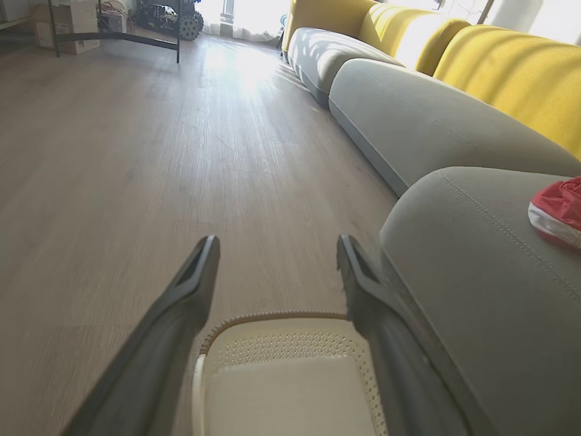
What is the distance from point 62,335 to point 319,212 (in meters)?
0.69

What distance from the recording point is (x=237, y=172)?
40.31 inches

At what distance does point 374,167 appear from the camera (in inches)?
51.03

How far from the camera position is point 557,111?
1.03m

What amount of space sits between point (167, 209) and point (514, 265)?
76.6 cm

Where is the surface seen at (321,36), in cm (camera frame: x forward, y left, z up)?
(198.8, -21.4, 125.2)

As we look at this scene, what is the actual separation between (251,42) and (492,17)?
7.830 ft

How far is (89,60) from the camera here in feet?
5.33

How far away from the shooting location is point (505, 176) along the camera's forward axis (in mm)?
580

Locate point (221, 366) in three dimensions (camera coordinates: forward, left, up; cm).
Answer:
(45.7, 10.6, -22.7)

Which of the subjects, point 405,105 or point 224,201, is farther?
point 405,105

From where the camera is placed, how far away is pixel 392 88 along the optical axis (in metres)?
1.17

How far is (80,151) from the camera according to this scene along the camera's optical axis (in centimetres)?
92.2

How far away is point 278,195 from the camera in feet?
3.18

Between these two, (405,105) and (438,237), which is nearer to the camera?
(438,237)

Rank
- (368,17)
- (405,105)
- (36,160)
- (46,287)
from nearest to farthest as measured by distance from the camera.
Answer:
(46,287) → (36,160) → (405,105) → (368,17)

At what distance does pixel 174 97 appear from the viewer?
1446 mm

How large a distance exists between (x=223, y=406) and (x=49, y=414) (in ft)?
0.82

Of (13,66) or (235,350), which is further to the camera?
(13,66)

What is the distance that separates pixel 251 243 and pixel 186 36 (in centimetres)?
268.4

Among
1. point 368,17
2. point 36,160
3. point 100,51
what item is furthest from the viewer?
point 368,17

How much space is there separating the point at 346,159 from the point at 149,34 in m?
2.31

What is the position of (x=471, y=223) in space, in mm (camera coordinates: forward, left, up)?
(507, -310, -9)
